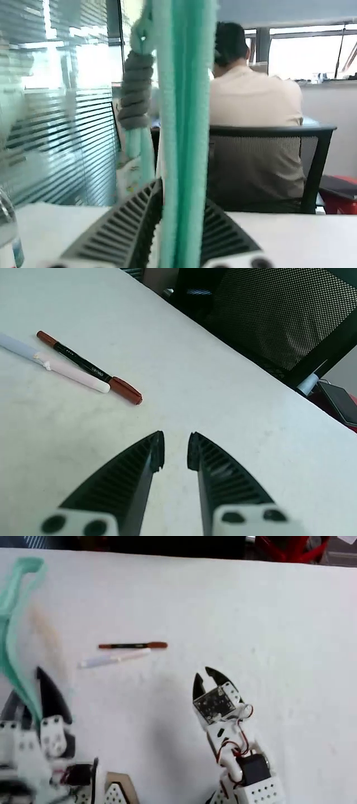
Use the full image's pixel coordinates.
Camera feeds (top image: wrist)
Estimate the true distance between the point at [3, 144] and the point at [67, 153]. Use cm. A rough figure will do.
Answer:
25cm.
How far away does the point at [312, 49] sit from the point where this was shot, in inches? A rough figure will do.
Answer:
80in.
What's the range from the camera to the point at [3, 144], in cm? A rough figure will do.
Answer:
66cm.
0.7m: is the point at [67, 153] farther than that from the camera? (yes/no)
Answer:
Yes.
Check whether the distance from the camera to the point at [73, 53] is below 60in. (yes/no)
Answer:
Yes.
